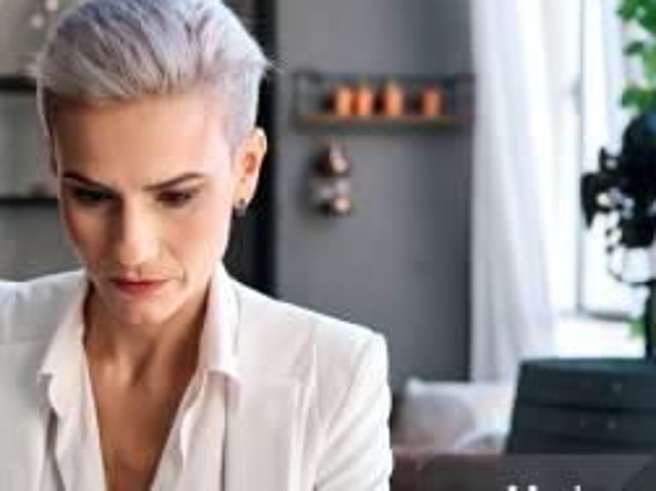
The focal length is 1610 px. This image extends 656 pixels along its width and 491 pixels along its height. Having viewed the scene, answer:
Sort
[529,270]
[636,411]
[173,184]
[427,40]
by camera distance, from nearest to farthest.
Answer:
[173,184], [636,411], [529,270], [427,40]

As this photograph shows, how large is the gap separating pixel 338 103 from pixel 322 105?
8 centimetres

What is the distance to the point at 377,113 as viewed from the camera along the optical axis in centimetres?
633

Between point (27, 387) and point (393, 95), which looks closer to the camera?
point (27, 387)

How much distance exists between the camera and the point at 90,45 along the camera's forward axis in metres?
1.47

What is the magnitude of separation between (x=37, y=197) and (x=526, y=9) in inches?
92.3

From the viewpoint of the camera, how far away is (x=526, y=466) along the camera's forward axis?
2271mm

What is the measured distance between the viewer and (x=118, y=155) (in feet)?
4.81

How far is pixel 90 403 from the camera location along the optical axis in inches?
63.5

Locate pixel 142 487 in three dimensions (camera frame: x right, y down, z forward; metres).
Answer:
(-0.19, 0.25, 1.65)

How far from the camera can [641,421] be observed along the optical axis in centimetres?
209

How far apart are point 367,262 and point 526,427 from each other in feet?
13.7

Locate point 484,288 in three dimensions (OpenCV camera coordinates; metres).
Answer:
(0.58, 0.16, 6.00)

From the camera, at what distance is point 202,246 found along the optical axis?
1537 mm

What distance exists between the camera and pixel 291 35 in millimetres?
6386

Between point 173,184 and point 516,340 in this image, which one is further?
point 516,340

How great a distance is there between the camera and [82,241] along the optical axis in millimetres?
1512

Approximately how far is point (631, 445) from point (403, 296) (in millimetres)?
4347

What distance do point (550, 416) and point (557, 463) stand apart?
6 cm

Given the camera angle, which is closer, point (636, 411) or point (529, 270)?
point (636, 411)

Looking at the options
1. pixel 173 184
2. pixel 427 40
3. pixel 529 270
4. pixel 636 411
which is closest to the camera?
pixel 173 184

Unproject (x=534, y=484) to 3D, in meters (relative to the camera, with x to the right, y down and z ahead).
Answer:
(0.29, 0.34, 2.27)

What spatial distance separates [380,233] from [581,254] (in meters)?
0.98
